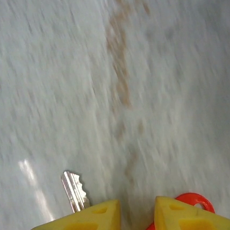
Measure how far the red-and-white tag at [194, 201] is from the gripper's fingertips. 1.0 in
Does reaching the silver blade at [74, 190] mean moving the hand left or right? left
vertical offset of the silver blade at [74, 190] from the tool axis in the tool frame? 0.2 in up
